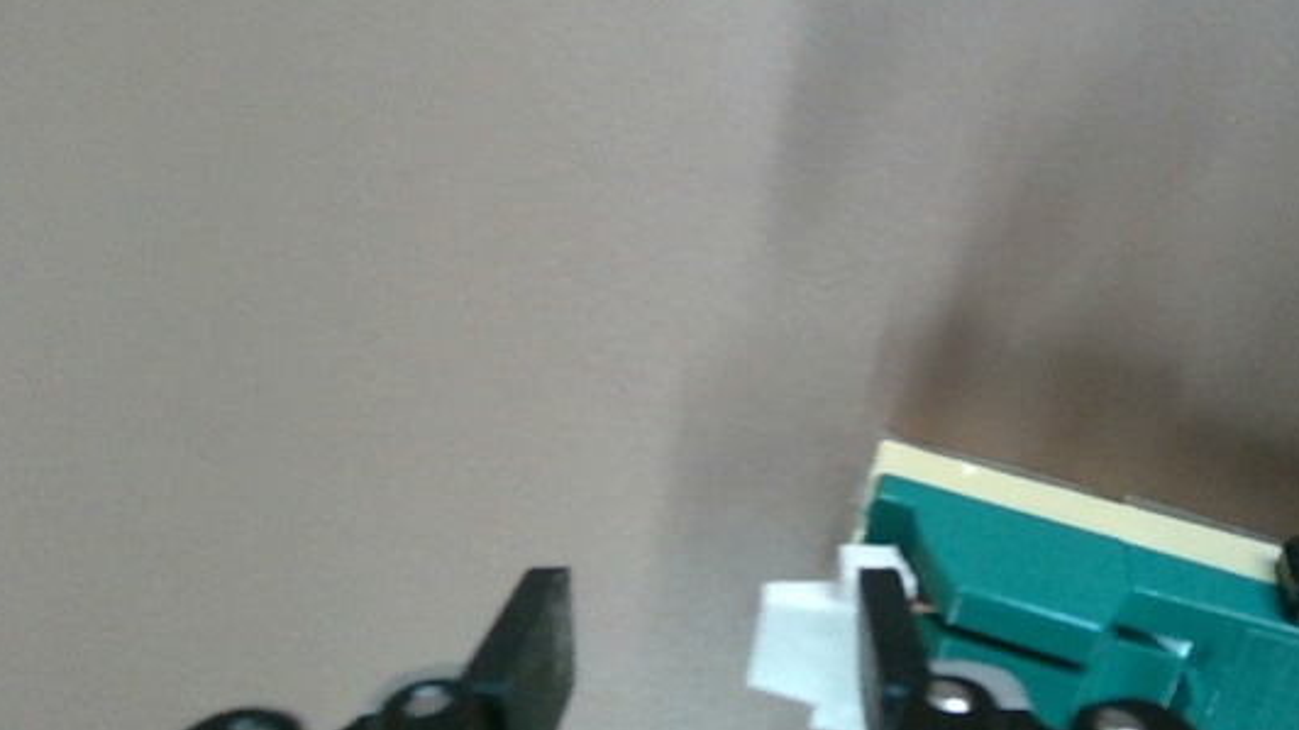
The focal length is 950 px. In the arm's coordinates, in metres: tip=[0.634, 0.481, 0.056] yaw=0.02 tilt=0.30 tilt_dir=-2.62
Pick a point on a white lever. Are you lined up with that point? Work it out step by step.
White lever: at (804, 643)
Spot straight below the gripper: (789, 479)
Offset right in the picture: about 0.015 m
Offset up in the picture: about -0.006 m
Picture right, in the arm's axes = (cos(yaw), sin(yaw)) = (cos(0.02), sin(0.02)) = (1.000, 0.020)
Picture up, in the arm's axes = (-sin(yaw), cos(yaw)) = (-0.020, 1.000)
Move = offset right * picture right + offset up * picture up = 0.015 * (1.000, 0.020) + (-0.006) * (-0.020, 1.000) = (0.015, -0.006) m
New position = tip + move = (0.634, 0.481) + (0.015, -0.006) = (0.649, 0.475) m
Length of the move = sqrt(0.015^2 + (-0.006)^2) = 0.016 m
Lined up (within 0.02 m)? 0.016 < 0.02, so yes
